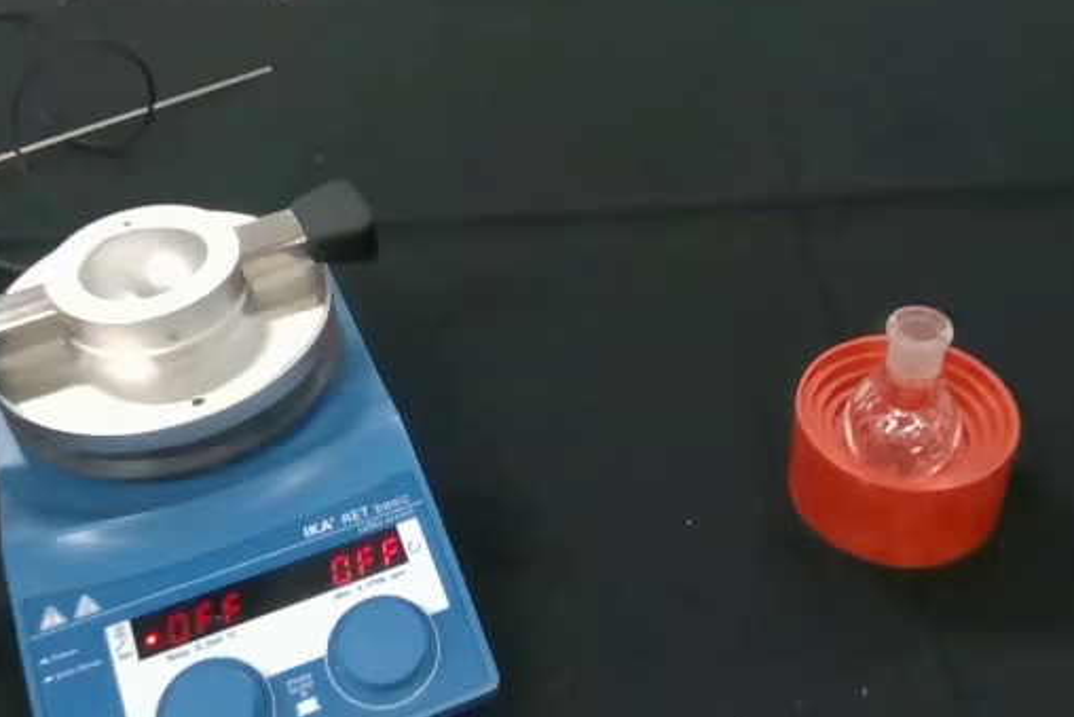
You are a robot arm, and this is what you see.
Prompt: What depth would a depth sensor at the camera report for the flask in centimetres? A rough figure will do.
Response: 55 cm

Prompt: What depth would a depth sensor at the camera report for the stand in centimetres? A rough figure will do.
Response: 53 cm

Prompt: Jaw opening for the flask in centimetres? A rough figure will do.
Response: 4 cm

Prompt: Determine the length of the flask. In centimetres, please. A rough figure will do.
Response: 8 cm

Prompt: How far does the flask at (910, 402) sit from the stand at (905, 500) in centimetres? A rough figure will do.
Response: 4 cm

